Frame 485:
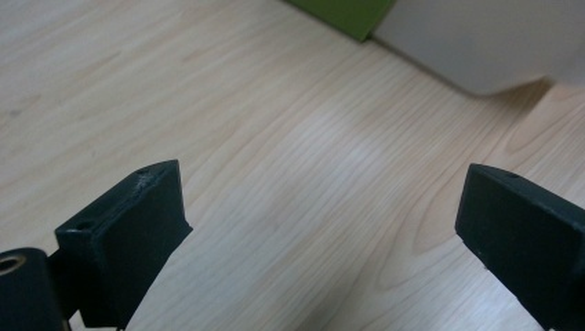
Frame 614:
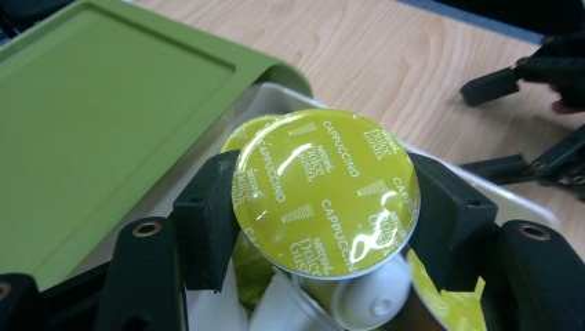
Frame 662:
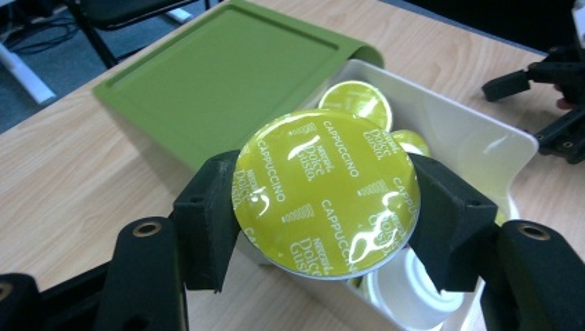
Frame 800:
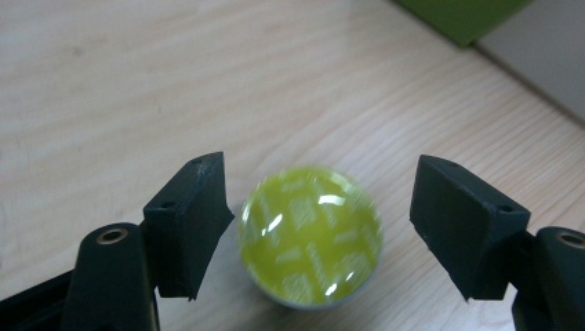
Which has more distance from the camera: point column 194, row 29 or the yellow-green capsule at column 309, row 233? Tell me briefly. Point column 194, row 29 sits farther back.
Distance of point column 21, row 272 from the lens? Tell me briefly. Its depth is about 134 millimetres.
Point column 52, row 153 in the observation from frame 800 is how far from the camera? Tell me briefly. Approximately 167 millimetres.
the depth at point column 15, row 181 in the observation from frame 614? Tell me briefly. That's 106 millimetres.
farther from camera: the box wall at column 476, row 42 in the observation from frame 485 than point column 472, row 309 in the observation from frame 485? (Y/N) Y.
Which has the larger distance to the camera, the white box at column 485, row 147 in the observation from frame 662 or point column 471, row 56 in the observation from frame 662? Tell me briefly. Point column 471, row 56 in the observation from frame 662, I'd say.
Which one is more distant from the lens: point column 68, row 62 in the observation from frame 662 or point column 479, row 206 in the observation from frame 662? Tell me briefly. My answer is point column 68, row 62 in the observation from frame 662.
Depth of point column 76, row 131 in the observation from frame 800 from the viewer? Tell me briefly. 176 millimetres.
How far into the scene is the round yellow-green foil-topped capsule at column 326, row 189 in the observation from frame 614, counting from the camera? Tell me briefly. Approximately 88 millimetres.
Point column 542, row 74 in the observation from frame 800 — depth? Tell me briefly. 186 millimetres, roughly.
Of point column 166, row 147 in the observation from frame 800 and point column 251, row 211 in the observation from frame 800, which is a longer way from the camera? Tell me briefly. Point column 166, row 147 in the observation from frame 800 is further.
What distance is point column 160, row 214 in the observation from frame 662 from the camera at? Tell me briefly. The depth is 280 millimetres.
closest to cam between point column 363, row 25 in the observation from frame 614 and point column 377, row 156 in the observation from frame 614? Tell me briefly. Point column 377, row 156 in the observation from frame 614 is nearer.
